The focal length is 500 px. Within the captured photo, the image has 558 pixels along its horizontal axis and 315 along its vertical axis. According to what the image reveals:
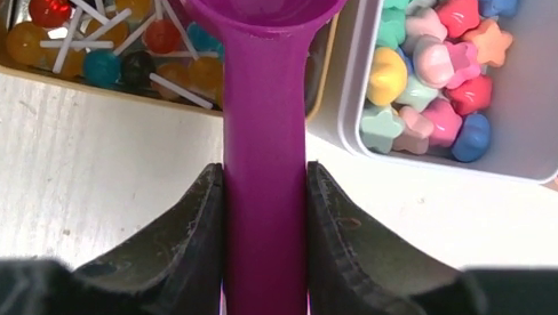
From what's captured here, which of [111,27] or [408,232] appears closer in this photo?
[111,27]

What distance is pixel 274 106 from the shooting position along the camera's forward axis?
0.13 meters

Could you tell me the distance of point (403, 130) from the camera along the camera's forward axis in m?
0.21

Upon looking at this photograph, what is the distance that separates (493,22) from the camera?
23.1 centimetres

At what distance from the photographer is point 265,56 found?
0.13 metres

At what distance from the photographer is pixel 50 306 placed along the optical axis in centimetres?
3.6

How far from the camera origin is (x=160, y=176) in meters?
0.22

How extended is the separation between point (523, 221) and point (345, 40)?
0.571 feet

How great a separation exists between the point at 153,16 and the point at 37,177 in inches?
3.23

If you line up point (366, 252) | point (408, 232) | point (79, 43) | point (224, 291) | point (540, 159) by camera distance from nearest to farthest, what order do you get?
1. point (366, 252)
2. point (224, 291)
3. point (79, 43)
4. point (540, 159)
5. point (408, 232)

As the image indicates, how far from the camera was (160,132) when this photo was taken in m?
0.21

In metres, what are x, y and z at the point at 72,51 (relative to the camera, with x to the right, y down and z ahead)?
(-0.078, -0.040, 0.183)

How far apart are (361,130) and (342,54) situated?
41 millimetres

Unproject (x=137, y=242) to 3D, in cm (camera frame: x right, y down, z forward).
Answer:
(-2.5, 1.5, 8.9)

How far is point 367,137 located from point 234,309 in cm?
10.6

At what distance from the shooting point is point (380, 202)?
0.829ft

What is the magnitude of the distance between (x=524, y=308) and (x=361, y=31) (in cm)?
14.8

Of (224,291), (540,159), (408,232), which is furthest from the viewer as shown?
(408,232)

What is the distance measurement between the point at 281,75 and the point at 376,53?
0.08 m

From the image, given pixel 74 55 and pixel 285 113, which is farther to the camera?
pixel 74 55

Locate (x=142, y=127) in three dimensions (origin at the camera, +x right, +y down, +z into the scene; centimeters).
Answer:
(-5.9, -1.3, 21.1)

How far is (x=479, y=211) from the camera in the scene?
0.27 metres
